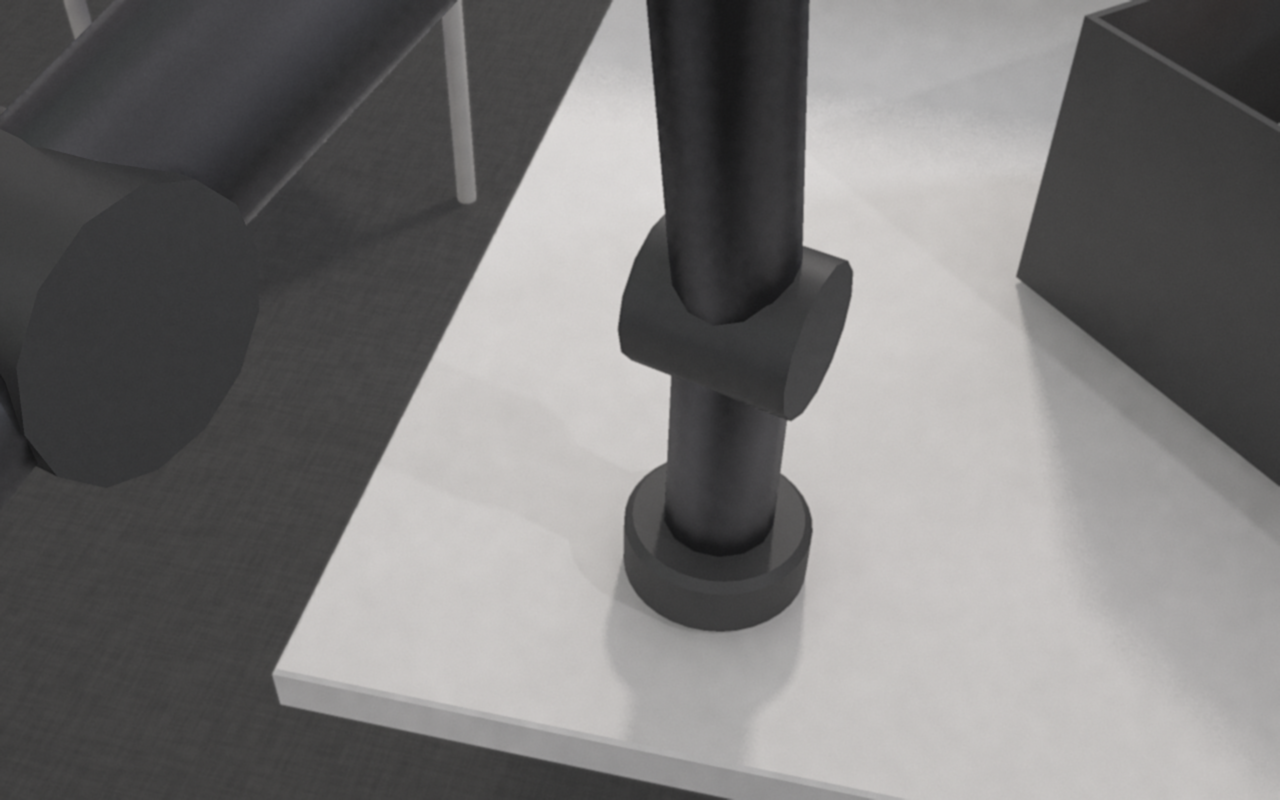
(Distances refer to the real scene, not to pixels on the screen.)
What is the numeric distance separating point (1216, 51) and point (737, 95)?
47.0 centimetres

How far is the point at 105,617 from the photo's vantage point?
59.78 inches

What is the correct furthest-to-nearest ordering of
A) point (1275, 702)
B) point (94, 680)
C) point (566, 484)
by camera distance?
1. point (94, 680)
2. point (566, 484)
3. point (1275, 702)

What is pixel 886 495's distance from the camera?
0.695 meters

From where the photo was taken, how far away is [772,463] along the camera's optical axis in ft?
1.932

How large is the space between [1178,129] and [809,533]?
0.897 feet

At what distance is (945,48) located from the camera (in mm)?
1024

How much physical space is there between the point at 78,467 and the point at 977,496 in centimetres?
50.6

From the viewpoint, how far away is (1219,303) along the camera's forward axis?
0.693 metres

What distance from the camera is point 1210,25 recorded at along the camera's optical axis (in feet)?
2.495

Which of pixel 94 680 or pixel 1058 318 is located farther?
pixel 94 680

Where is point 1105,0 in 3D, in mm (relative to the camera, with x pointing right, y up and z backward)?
(366, 314, -1084)

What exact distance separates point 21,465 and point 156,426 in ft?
0.112

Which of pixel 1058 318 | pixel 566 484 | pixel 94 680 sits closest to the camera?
pixel 566 484

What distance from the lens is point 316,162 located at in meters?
2.166

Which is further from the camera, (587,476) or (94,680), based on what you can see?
(94,680)

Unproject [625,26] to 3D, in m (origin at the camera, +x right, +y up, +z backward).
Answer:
(-0.011, 0.282, -1.038)

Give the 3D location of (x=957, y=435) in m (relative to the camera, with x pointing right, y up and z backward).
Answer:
(0.168, -0.019, -0.727)

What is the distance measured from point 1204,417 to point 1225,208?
11.9 cm

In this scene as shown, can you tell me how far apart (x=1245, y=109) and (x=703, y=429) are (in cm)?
30.5

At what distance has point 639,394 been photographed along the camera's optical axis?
0.745 meters

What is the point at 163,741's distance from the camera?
1407 millimetres
